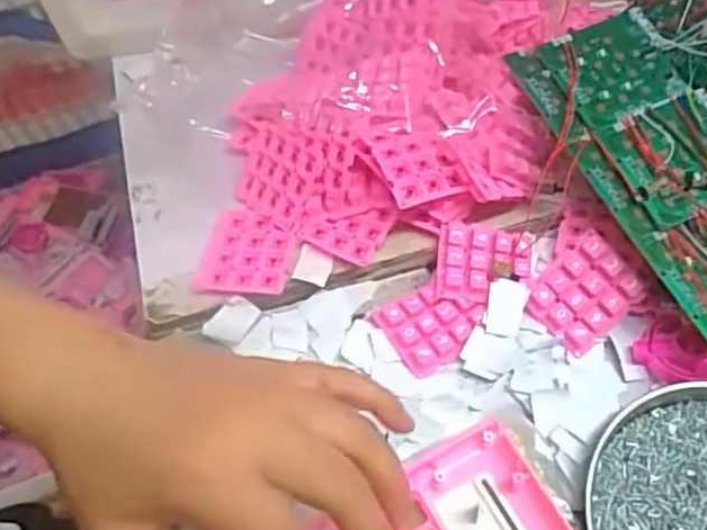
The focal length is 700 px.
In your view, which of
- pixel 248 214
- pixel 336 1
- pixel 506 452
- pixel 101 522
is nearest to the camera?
pixel 101 522

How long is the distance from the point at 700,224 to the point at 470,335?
0.459 ft

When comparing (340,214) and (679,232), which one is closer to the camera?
(679,232)

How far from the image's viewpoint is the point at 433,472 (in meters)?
0.31

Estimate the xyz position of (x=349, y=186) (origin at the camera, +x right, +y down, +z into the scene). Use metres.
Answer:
(-0.001, -0.046, 0.425)

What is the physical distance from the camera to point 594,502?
1.073ft

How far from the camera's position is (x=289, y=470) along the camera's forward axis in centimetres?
25.3

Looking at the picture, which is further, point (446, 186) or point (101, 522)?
point (446, 186)

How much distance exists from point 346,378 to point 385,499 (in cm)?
5.4

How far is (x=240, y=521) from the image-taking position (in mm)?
241

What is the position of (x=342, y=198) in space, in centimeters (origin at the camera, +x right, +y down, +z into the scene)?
(-0.5, -3.9, 42.6)

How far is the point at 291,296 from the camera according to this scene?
1.394 feet

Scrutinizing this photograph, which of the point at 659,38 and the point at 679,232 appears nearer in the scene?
the point at 679,232

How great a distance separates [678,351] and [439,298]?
5.33 inches

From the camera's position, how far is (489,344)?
387mm

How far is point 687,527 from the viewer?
0.32 metres

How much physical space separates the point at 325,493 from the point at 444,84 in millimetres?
275

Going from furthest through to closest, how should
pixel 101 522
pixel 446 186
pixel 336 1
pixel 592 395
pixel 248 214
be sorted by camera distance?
1. pixel 336 1
2. pixel 248 214
3. pixel 446 186
4. pixel 592 395
5. pixel 101 522

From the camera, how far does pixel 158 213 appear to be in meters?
0.46

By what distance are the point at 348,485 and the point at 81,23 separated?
0.42 metres

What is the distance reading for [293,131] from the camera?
43.9 centimetres

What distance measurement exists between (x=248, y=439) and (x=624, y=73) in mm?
315

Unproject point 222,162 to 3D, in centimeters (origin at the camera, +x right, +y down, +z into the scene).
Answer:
(-8.5, -6.7, 48.5)
